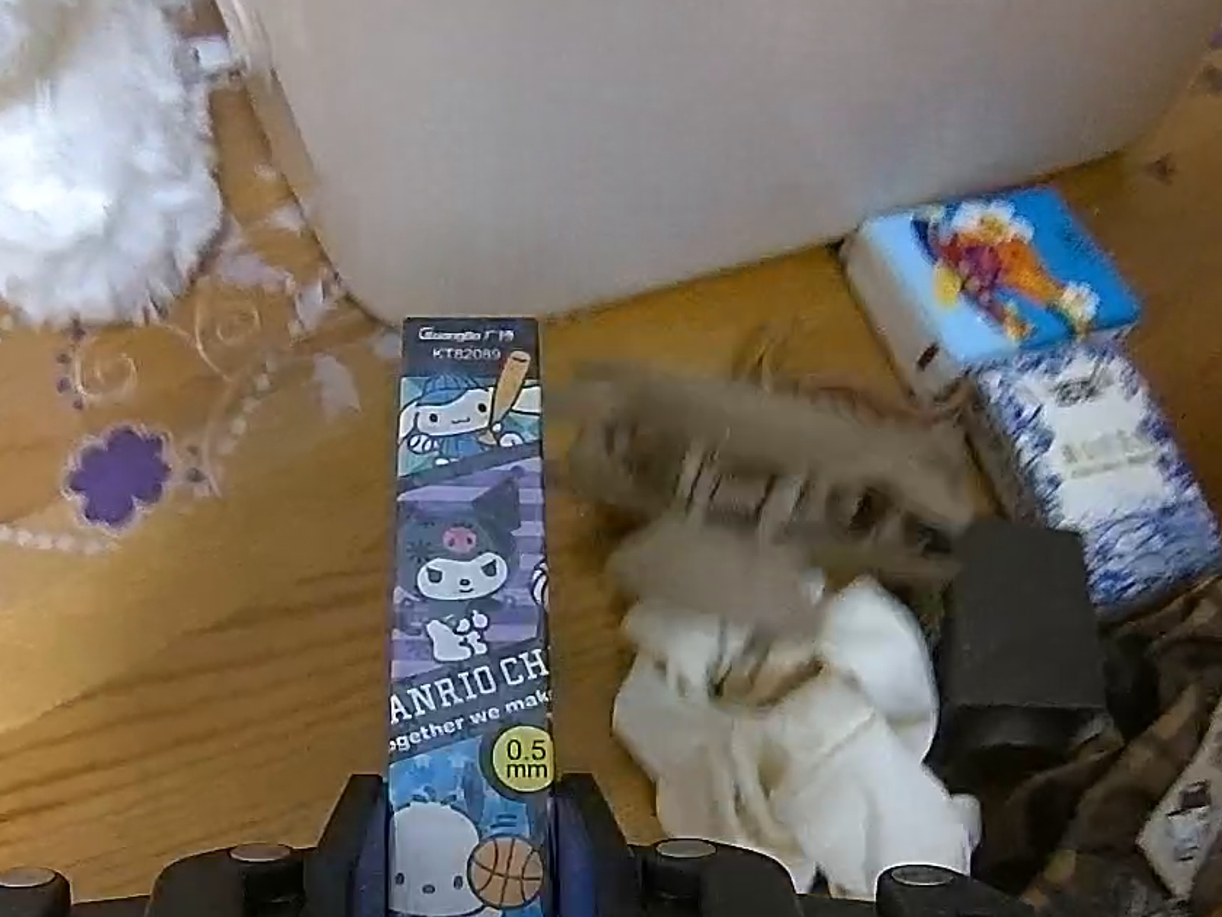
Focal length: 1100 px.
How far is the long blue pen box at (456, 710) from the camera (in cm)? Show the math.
Actual span ≈ 2.1 cm
Opposite edges: (387, 710), (550, 710)
Span in pixels = 550 − 387 = 163 px
Distance from the camera = focal length × actual span / span in pixels = 1100 × 2.1 / 163 = 14.2 cm
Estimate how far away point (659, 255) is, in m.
0.25
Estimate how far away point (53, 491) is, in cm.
26.1
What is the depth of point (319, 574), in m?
0.25
